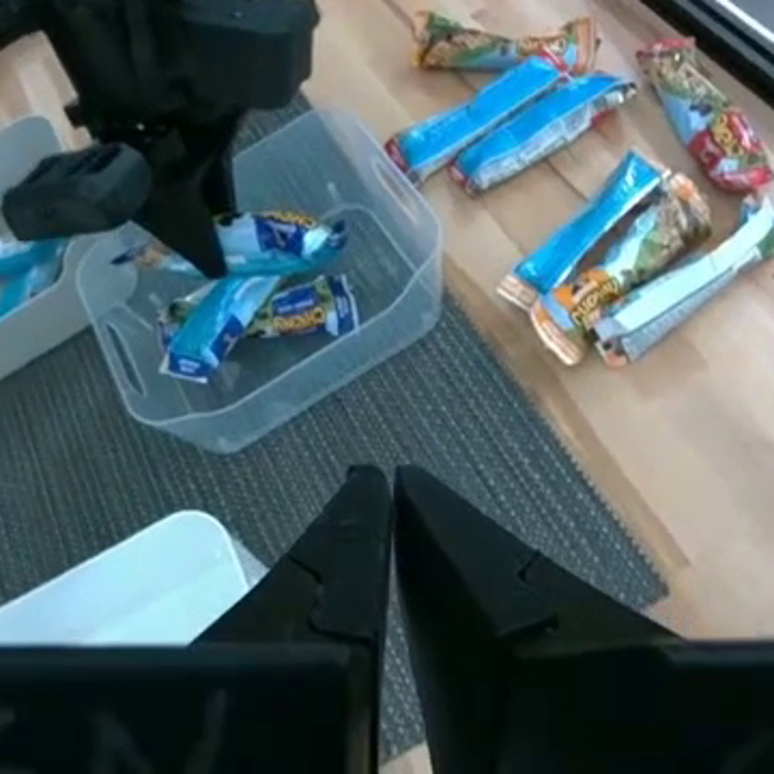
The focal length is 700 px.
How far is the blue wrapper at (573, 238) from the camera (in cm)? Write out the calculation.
Physical size ≈ 12.0 cm
Edge pixels: (513, 300), (649, 163)
Size in pixels = sqrt((649 - 513)^2 + (300 - 163)^2) = 193 px
Depth = focal length * physical size / size in pixels = 700 * 12.0 / 193 = 43.5 cm
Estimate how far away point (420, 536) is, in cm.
8.6
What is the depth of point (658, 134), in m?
0.45
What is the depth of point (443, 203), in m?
0.48
